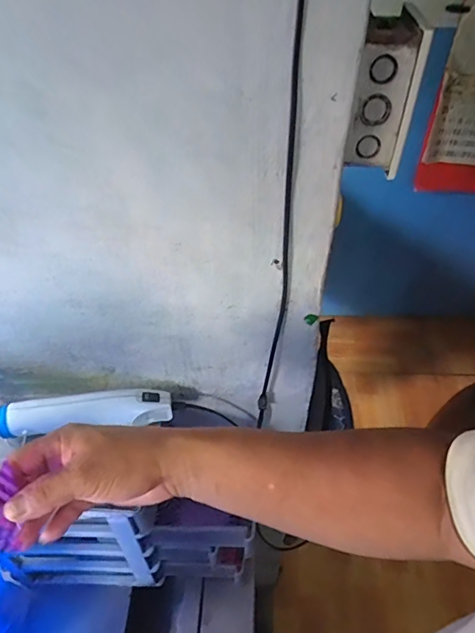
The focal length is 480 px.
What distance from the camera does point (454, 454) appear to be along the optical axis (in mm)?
333

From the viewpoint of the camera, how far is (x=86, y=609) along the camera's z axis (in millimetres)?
668

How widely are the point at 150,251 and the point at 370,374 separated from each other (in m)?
1.321

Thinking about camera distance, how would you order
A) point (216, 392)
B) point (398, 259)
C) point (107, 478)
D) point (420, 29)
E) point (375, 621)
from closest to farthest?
point (107, 478)
point (420, 29)
point (216, 392)
point (375, 621)
point (398, 259)

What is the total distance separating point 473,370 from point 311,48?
150.4 centimetres

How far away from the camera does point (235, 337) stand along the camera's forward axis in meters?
0.552

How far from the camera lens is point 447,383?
157.5cm

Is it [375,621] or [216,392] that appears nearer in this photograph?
[216,392]

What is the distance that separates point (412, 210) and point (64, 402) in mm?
1247

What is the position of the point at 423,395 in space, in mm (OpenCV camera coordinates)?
(634, 268, 1577)

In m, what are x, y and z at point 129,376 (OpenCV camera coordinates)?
(-0.133, 0.076, 0.598)

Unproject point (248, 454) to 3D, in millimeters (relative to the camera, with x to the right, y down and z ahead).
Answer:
(9, 103, 350)

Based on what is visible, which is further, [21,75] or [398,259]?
[398,259]

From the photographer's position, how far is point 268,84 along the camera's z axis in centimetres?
35.8

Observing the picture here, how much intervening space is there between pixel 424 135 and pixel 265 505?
46.48 inches

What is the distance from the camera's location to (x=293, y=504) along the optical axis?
1.142ft

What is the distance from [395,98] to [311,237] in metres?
0.131

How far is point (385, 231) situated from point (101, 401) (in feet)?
4.092

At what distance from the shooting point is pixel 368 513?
1.110 feet

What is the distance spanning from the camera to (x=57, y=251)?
0.471 m

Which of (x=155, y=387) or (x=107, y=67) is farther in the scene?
(x=155, y=387)

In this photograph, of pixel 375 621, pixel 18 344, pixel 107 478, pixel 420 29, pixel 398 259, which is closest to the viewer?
pixel 107 478

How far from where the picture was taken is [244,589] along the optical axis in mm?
689
